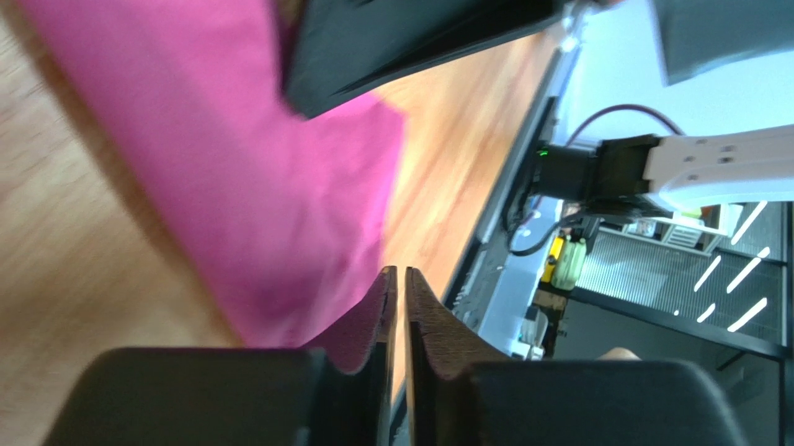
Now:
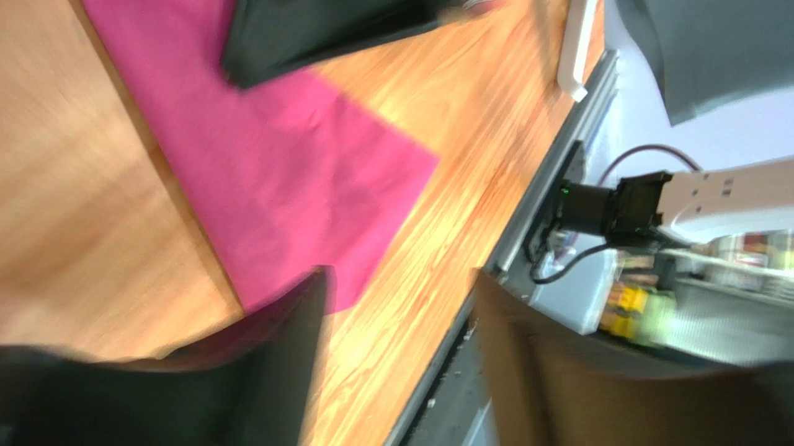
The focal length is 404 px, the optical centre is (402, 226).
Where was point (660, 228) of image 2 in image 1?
[646, 195]
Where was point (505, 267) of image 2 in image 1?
[484, 240]
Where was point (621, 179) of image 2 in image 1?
[602, 142]
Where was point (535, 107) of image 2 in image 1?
[525, 56]
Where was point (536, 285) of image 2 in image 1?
[508, 255]
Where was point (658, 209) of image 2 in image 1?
[645, 175]
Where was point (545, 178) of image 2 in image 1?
[523, 139]
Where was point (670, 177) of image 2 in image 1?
[658, 141]
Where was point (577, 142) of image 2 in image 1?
[551, 99]
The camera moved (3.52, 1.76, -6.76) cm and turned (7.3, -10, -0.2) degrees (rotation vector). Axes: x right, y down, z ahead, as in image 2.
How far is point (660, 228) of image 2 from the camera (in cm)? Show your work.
Same point in image 1: (646, 195)
Lens distortion: small
Without the rotation = (646, 195) rotated by (-7.3, 10, 0.2) degrees = (754, 247)
Parallax in x = 754 - 660 = 94 px
Pixels from centre = 754 - 402 = 352 px
Depth = (focal length * move right - pixels from centre * move ahead) / parallax = (404 * 3.52 - 352 * (-6.76)) / 94 = (1422.08 - (-2379.52)) / 94 = 3801.6 / 94 = 40.4 cm
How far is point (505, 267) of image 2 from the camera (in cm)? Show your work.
Same point in image 1: (484, 240)
Lens distortion: small
Without the rotation = (484, 240) rotated by (-7.3, 10, 0.2) degrees = (563, 295)
Parallax in x = 563 - 505 = 58 px
Pixels from centre = 563 - 402 = 161 px
Depth = (focal length * move right - pixels from centre * move ahead) / parallax = (404 * 3.52 - 161 * (-6.76)) / 58 = (1422.08 - (-1088.36)) / 58 = 2510.44 / 58 = 43.3 cm
